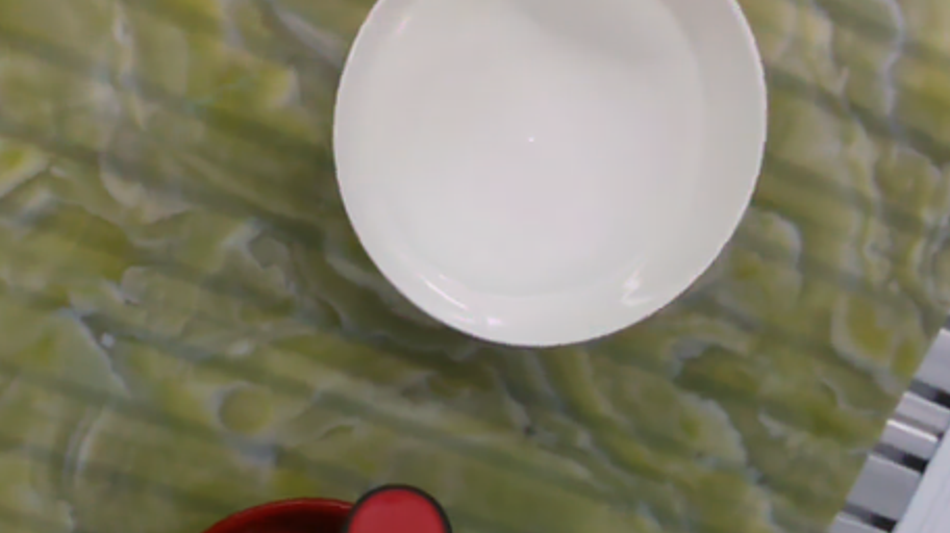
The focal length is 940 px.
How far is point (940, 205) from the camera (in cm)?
50.2
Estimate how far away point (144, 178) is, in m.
0.47
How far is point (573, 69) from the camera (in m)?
0.45
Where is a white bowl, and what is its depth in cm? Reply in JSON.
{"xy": [553, 119], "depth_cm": 45.3}
